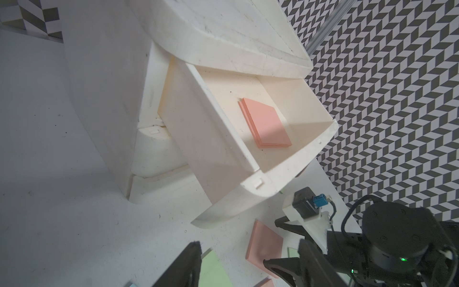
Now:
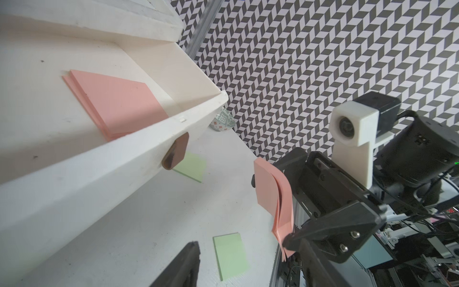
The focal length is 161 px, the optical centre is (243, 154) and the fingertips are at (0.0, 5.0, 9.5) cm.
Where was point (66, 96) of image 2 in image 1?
[240, 114]
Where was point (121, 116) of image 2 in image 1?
[265, 131]
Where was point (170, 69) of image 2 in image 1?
[292, 99]
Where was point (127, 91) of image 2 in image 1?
[267, 114]
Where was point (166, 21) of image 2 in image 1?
[305, 65]
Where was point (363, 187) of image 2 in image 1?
out of view
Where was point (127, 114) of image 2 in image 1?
[268, 130]
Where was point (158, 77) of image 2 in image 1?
[281, 103]
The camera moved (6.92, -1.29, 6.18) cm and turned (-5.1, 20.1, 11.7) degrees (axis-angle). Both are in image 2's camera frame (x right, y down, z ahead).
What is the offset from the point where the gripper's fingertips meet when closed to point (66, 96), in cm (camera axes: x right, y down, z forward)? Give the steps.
Same point in image 1: (240, 114)
Lens distortion: small
Corrected for the turn = (240, 114) rotated by (5.1, -20.1, -11.7) degrees = (169, 102)
Parallax in x = 169 - 66 = 103 px
Pixels from centre = 169 - 243 = -74 px
Depth = (focal length * move right - pixels from centre * move ahead) / parallax = (161 * 6.92 - (-74) * 6.18) / 103 = (1114.12 - (-457.32)) / 103 = 1571.44 / 103 = 15.3 cm
Right of the camera ~ -16.9 cm
Down from the camera ~ -5.1 cm
From the fingertips = (right, down, depth) - fingertips = (-16.9, -5.1, 15.3) - (0.0, 5.0, 9.5) = (-16.9, -10.1, 5.8) cm
If I closed now, would that point be between the fingertips? no
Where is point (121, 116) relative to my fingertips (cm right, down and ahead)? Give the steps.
Same point in image 1: (265, 131)
Lens distortion: small
Corrected for the turn = (265, 131) rotated by (5.1, -20.1, -11.7) degrees = (201, 117)
Parallax in x = 201 - 121 = 80 px
Pixels from centre = 201 - 243 = -42 px
Depth = (focal length * move right - pixels from centre * move ahead) / parallax = (161 * 6.92 - (-42) * 6.18) / 80 = (1114.12 - (-259.56)) / 80 = 1373.68 / 80 = 17.2 cm
Right of the camera ~ -13.2 cm
Down from the camera ~ -3.7 cm
From the fingertips = (right, down, depth) - fingertips = (-13.2, -3.7, 17.2) - (0.0, 5.0, 9.5) = (-13.2, -8.7, 7.7) cm
If I closed now, would that point be between the fingertips? no
